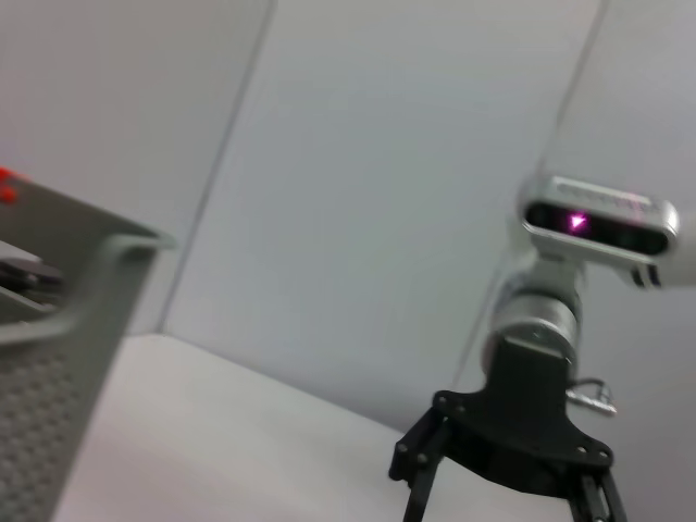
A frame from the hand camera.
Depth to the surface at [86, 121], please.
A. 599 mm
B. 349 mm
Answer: A
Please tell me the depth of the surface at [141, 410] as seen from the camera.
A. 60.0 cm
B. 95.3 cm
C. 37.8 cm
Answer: A
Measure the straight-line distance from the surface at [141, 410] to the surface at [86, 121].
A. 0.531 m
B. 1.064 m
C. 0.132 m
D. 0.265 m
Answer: D
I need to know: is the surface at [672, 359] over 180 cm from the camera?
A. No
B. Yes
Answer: A
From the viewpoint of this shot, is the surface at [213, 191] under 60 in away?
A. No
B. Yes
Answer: B
